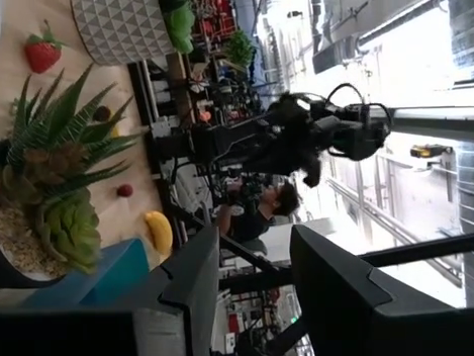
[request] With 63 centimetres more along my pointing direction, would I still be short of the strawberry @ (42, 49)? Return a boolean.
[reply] false
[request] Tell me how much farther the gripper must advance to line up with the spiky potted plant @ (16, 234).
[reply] For the fingertips to be even with the spiky potted plant @ (16, 234), the arm must advance 7.7 centimetres.
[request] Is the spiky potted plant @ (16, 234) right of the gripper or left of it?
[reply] Relative to my fingers, the spiky potted plant @ (16, 234) is on my left.
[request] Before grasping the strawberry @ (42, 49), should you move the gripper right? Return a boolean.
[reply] false
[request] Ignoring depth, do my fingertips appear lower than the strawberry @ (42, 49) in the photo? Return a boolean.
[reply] True.
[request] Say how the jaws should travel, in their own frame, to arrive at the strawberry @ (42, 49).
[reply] Measured from the fingertips in the gripper's own frame, the strawberry @ (42, 49) lies 20.7 centimetres left, 7.3 centimetres up and 26.9 centimetres forward.
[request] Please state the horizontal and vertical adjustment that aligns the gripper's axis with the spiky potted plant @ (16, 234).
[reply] The in-plane displacement from the gripper axis to the spiky potted plant @ (16, 234) amounts to 14.0 centimetres left and 4.0 centimetres down.
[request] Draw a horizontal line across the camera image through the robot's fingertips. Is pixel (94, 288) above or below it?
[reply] In the camera image, pixel (94, 288) is below the robot's fingertips.
